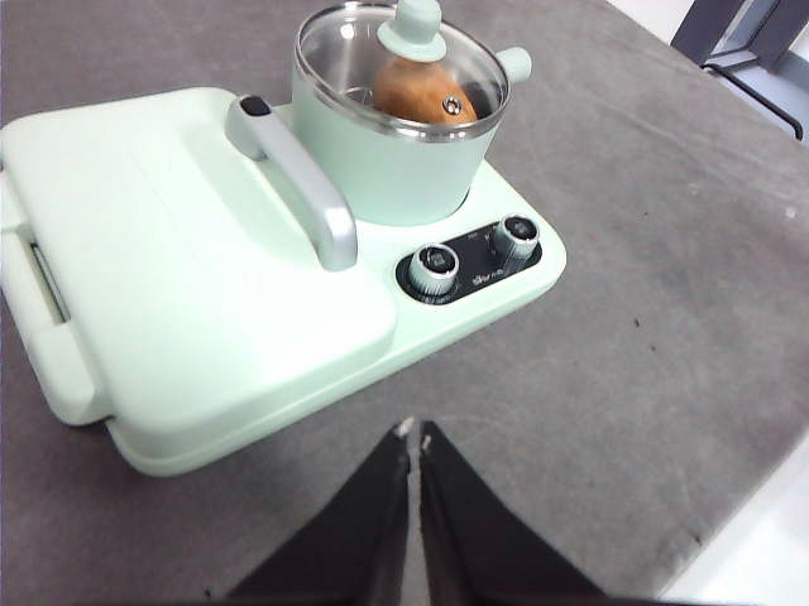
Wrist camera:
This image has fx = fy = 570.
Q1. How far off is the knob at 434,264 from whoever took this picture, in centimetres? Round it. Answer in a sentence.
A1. Looking through the camera, the knob at 434,264 is about 40 centimetres away.

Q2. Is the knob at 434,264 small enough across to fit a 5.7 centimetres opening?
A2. Yes.

